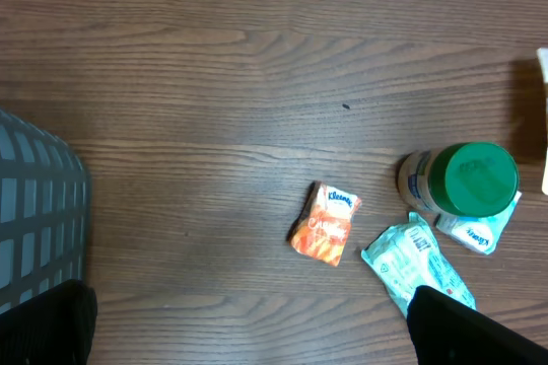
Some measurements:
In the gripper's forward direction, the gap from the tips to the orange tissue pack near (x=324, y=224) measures 20.5 cm.
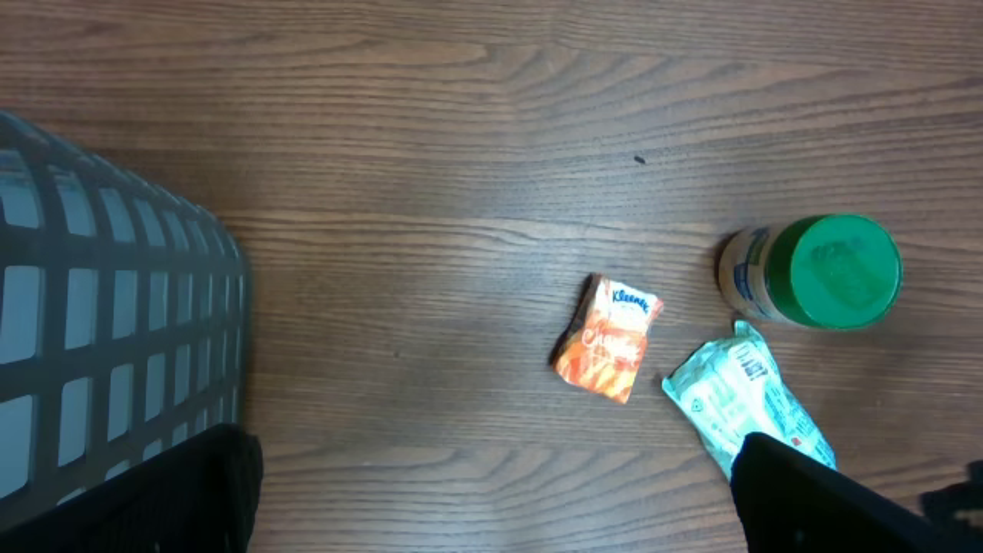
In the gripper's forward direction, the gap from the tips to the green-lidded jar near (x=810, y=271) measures 17.9 cm.
